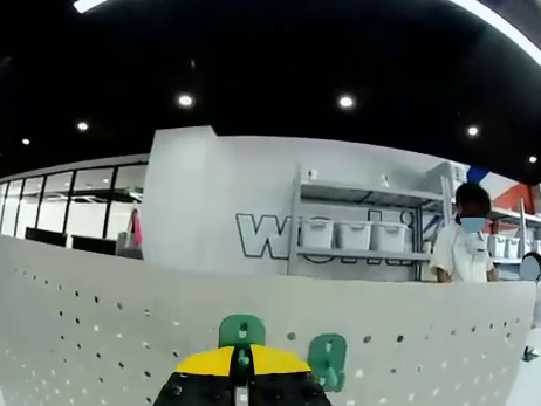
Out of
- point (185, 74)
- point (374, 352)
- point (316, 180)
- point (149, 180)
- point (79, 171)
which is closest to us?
point (374, 352)

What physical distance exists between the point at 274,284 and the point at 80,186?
15.147ft

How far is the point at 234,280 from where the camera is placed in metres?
0.15

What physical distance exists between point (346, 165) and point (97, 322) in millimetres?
2818

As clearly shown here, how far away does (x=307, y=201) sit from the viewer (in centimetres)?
263.4

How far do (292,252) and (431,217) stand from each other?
1889 mm

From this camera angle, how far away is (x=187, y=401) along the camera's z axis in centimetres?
5.2

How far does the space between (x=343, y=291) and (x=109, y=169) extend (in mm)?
4259

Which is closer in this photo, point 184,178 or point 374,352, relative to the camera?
point 374,352

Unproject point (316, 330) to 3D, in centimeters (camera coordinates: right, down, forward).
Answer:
(3.1, 7.9, 14.0)

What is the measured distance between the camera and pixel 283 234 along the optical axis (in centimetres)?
258.2

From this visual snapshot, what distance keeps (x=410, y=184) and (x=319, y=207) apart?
1210 millimetres

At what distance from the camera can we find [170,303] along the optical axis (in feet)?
0.49

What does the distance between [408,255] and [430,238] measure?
85.0cm

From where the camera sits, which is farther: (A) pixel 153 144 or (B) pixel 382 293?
(A) pixel 153 144

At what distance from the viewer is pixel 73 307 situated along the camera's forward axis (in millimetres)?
150

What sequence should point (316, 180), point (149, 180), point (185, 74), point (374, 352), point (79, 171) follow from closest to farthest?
1. point (374, 352)
2. point (316, 180)
3. point (185, 74)
4. point (149, 180)
5. point (79, 171)

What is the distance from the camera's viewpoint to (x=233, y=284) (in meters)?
0.15

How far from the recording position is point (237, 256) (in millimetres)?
2539

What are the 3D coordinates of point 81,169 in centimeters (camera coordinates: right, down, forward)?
(-330.1, -71.9, 343.2)

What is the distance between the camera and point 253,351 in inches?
3.75

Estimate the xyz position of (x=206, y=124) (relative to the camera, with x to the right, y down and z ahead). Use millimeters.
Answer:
(-744, -964, 2821)

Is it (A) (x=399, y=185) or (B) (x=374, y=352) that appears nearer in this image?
(B) (x=374, y=352)
